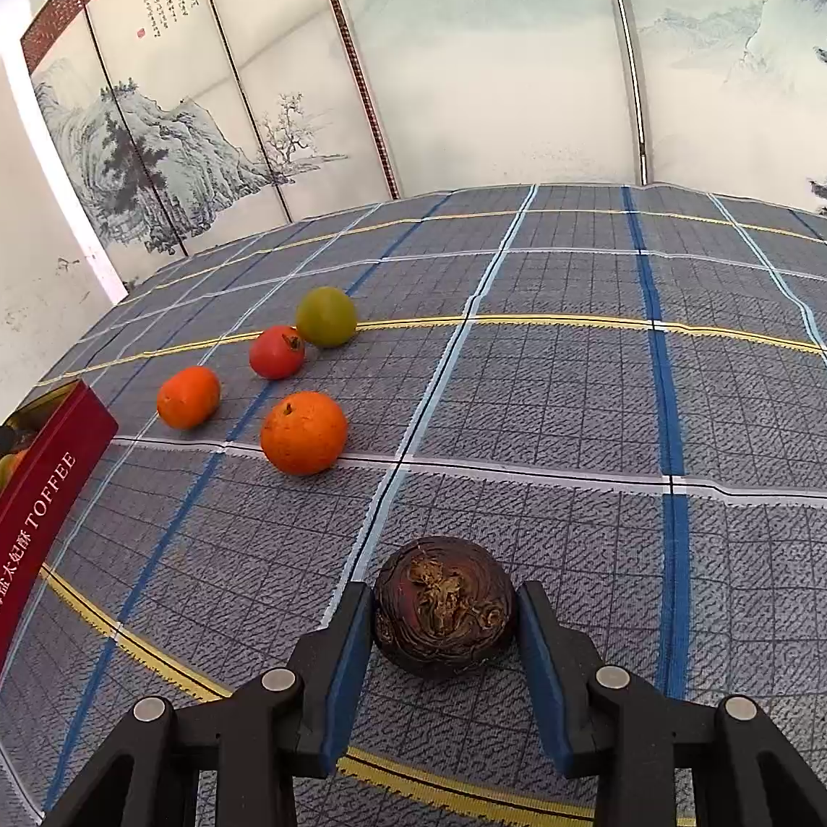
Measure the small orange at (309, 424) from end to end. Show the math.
Real size ≈ 3.6 cm
Edges: (279, 470), (328, 396)
Apparent size = √((328 − 279)² + (470 − 396)²) = 89 px
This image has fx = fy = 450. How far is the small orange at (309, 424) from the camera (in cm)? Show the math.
Depth = focal length × real size ÷ apparent size = 450 × 3.6 ÷ 89 = 18.2 cm
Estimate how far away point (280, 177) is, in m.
0.961
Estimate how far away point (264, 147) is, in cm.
89.9
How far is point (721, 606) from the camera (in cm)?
11.2
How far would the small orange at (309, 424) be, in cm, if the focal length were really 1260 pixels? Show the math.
Depth = focal length × real size ÷ apparent size = 1260 × 3.6 ÷ 89 = 51.0 cm
